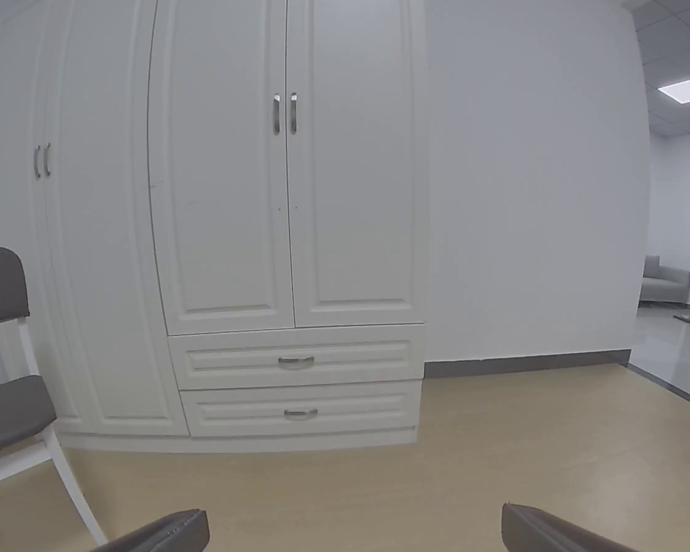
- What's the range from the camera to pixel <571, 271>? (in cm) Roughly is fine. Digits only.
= 155
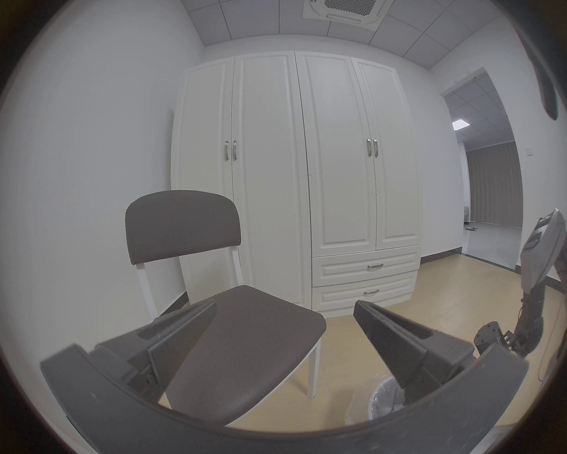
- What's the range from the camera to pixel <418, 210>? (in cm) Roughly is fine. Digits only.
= 79
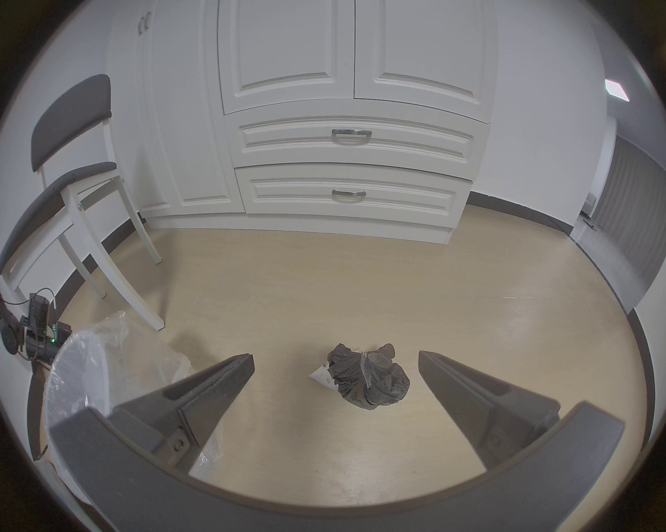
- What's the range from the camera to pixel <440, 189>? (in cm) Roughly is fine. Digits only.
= 49
